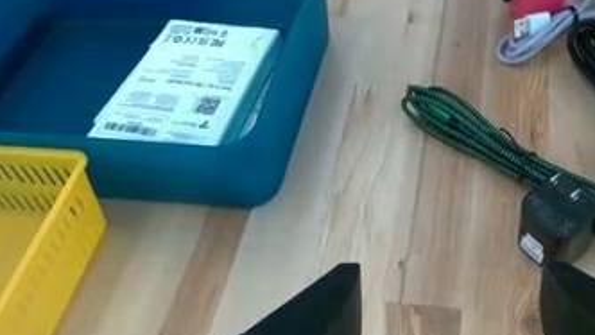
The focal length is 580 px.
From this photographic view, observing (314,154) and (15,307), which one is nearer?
(15,307)

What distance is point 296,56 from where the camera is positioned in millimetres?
362

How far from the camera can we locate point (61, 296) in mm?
338

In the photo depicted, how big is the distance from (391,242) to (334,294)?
9.46 inches

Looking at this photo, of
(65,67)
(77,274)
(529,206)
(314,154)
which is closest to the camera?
(529,206)

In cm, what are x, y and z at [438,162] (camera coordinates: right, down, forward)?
(8.7, -0.3, 35.0)

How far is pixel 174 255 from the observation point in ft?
1.16

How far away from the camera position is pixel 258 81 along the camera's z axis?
1.269 feet

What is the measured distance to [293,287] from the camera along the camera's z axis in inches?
12.65

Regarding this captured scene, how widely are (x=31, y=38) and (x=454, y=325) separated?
1.314 ft

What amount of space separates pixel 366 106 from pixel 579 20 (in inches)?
6.29

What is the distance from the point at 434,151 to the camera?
35.5 cm

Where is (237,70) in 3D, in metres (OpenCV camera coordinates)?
(-0.036, -0.062, 0.387)

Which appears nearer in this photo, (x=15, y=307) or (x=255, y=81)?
(x=15, y=307)

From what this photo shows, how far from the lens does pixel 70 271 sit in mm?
341

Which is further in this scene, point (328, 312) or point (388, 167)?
point (388, 167)

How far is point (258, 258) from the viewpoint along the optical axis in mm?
339

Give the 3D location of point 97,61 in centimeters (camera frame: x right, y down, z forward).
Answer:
(-14.9, -8.0, 48.1)

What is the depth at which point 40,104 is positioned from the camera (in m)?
0.46

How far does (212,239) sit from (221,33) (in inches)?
5.77

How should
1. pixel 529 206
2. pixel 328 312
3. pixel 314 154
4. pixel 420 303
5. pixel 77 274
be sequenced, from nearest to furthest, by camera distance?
pixel 328 312 → pixel 529 206 → pixel 420 303 → pixel 77 274 → pixel 314 154

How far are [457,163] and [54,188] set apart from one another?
0.774ft

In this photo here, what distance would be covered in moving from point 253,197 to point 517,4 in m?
0.23
